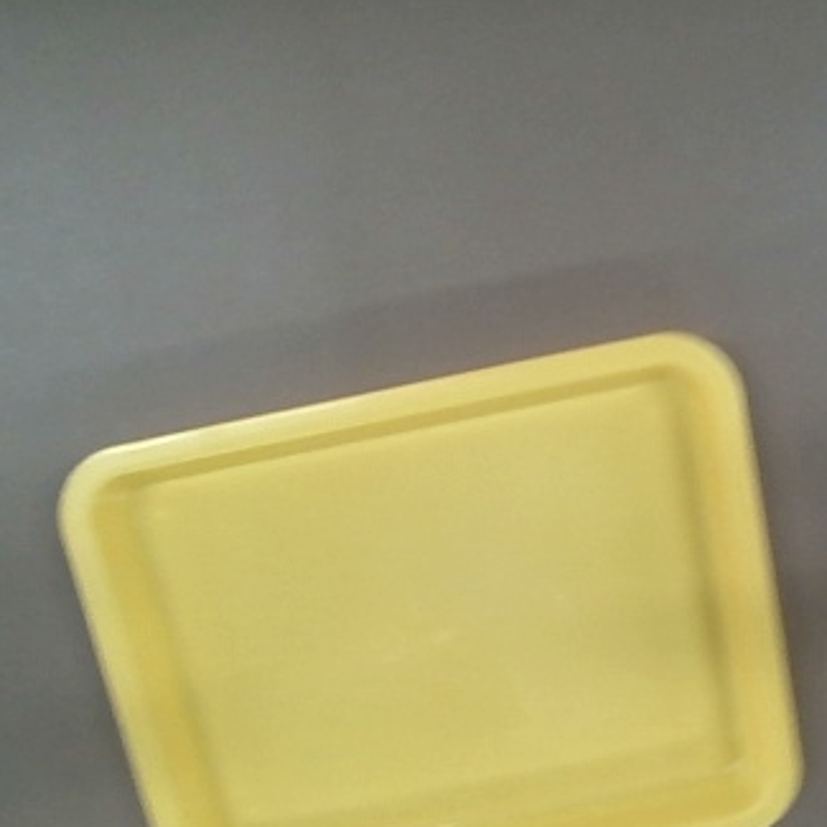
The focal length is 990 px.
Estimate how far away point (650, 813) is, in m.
0.528
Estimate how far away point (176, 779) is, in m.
0.508
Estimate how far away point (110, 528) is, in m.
0.487
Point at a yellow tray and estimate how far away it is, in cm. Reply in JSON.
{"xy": [92, 566], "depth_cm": 47.8}
